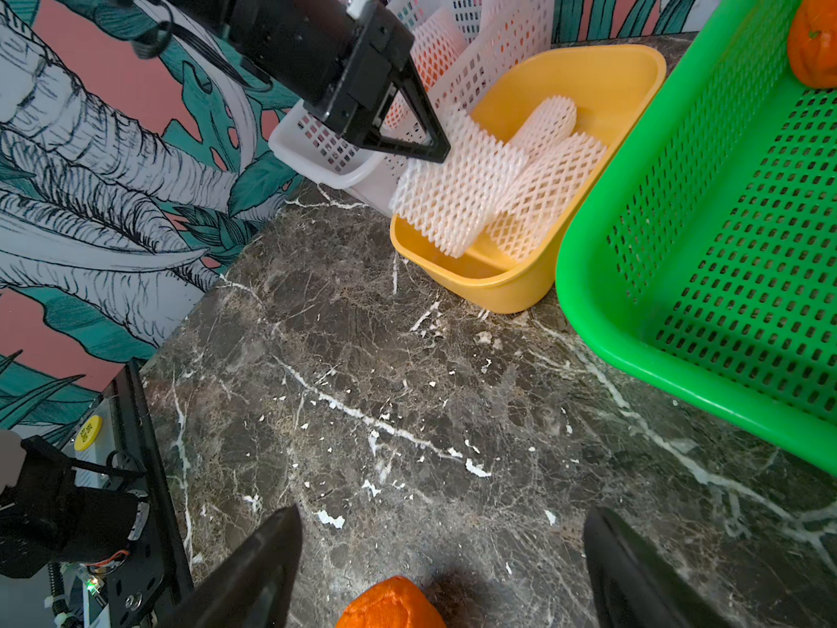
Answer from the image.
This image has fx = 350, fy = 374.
right of the claw: the green basket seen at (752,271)? Yes or no?
Answer:
Yes.
Relative to my gripper, is the orange seen at (393,605) on the left or the right?
Answer:
Left.
Which way to the yellow tub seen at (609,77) from the tool tip, left or right?
Answer:
Right.
How far is the green basket from where the picture was taken? Roughly is fine. Don't use digits.
Answer:
Twenty-three centimetres.
How far is the orange seen at (393,605) beyond where the jaws currently end, along the gripper axis? Roughly is fine. Don't use digits.
Answer:
Five centimetres.
How much do I need to move up or down, in my own frame, to center the gripper on the orange seen at (393,605)? Roughly is fine. Don't use digits.
Answer:
Down by thirteen centimetres.
